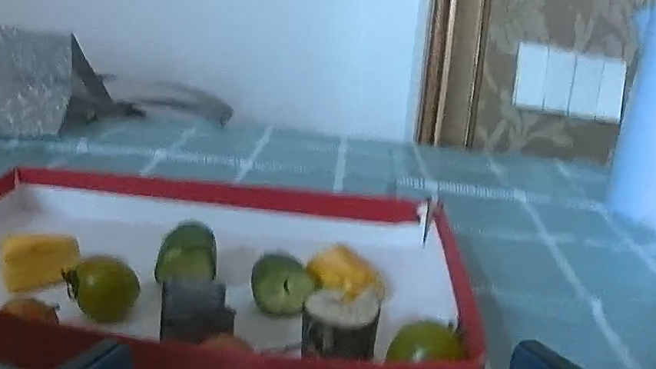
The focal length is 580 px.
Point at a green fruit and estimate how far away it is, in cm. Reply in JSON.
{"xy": [105, 287], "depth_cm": 26.3}
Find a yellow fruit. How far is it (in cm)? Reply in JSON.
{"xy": [32, 260], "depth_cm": 28.7}
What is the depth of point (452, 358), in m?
0.231
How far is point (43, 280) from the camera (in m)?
0.293
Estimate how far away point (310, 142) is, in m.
0.662
